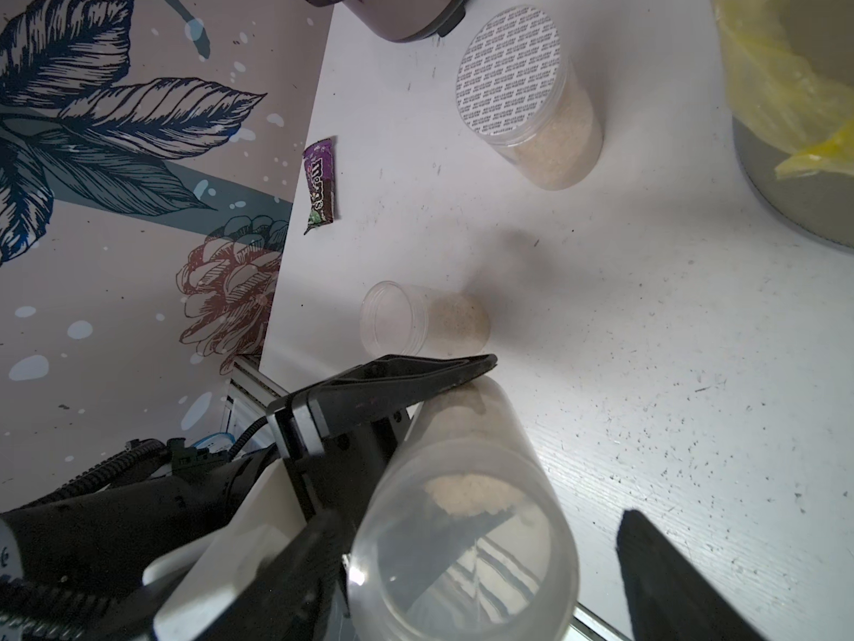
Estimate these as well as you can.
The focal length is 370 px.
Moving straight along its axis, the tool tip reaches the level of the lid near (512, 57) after twenty-four centimetres.
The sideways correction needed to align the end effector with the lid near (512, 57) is two centimetres to the right.
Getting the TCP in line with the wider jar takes three centimetres to the right and ten centimetres up.
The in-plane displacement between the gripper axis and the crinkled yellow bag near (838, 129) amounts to twelve centimetres to the right and nine centimetres up.
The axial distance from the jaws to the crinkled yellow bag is eight centimetres.
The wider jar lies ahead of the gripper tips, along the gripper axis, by twenty-two centimetres.
